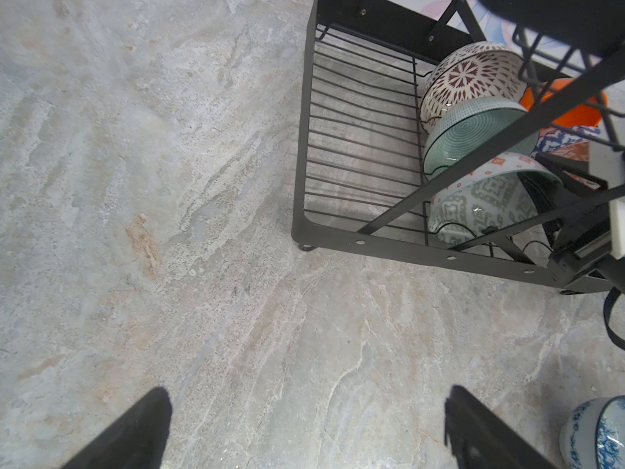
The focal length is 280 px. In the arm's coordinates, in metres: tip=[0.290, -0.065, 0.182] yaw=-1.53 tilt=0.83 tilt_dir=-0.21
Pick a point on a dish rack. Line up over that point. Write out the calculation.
Dish rack: at (375, 47)
Where the gripper would land: (252, 366)
Error right in the picture ≈ 0.149 m
Error up in the picture ≈ 0.389 m
Picture right, in the arm's axes = (cos(yaw), sin(yaw)) = (cos(-1.53), sin(-1.53)) = (0.041, -0.999)
Picture up, in the arm's axes = (-sin(yaw), cos(yaw)) = (0.999, 0.041)
Move = error right × picture right + error up × picture up = 0.149 × (0.041, -0.999) + 0.389 × (0.999, 0.041) = (0.395, -0.133) m
Goal = tip + move = (0.290, -0.065) + (0.395, -0.133) = (0.685, -0.198) m
Distance to move = √(0.395² + (-0.133)²) = 0.417 m
Lined up before moving (within 0.02 m)? 0.417 ≥ 0.02, so no
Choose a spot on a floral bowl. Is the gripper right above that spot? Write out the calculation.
Floral bowl: at (615, 442)
Where the gripper would land: (252, 366)
Error right in the picture ≈ 0.405 m
Error up in the picture ≈ -0.082 m
Picture right, in the arm's axes = (cos(yaw), sin(yaw)) = (cos(-1.53), sin(-1.53)) = (0.041, -0.999)
Picture up, in the arm's axes = (-sin(yaw), cos(yaw)) = (0.999, 0.041)
Move = error right × picture right + error up × picture up = 0.405 × (0.041, -0.999) + (-0.082) × (0.999, 0.041) = (-0.065, -0.408) m
Goal = tip + move = (0.290, -0.065) + (-0.065, -0.408) = (0.225, -0.473) m
Distance to move = √((-0.065)² + (-0.408)²) = 0.413 m
Lined up (within 0.02 m)? 0.413 ≥ 0.02, so no
